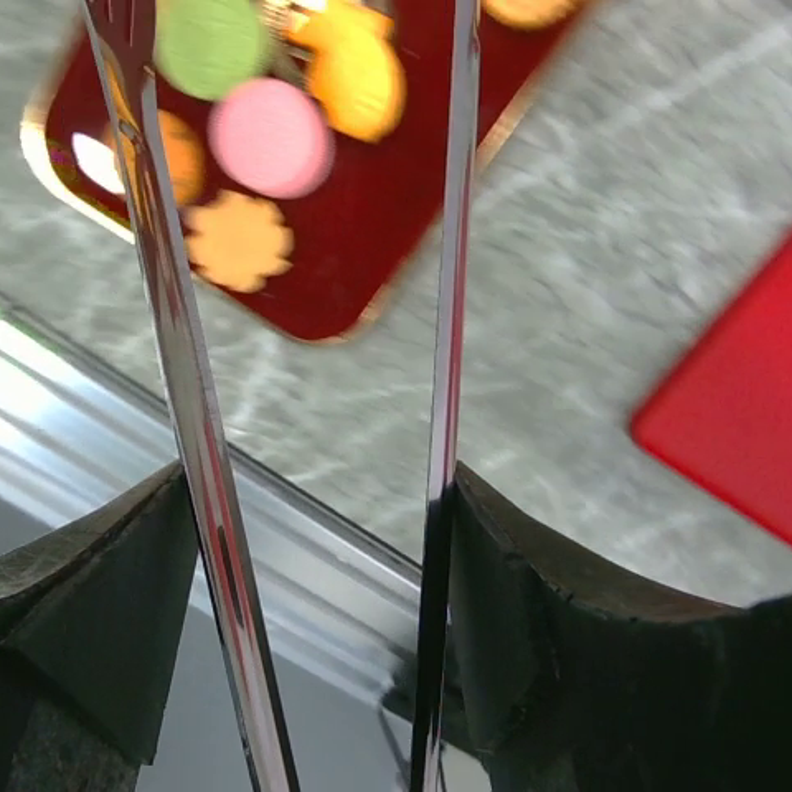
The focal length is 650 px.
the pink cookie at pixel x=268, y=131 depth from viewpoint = 27 cm
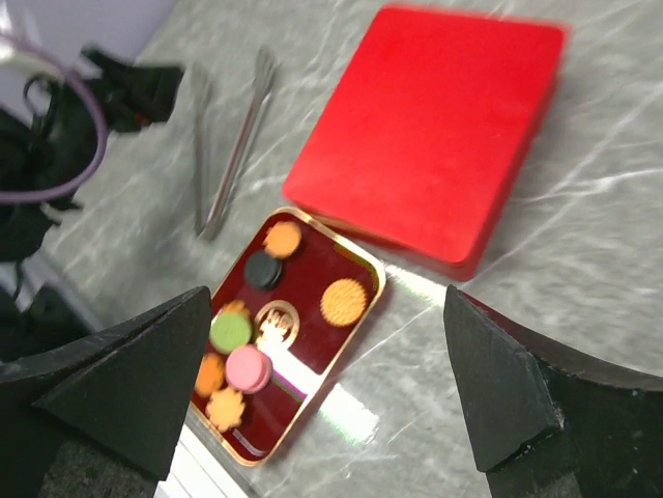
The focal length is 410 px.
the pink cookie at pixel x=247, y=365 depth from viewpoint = 43 cm
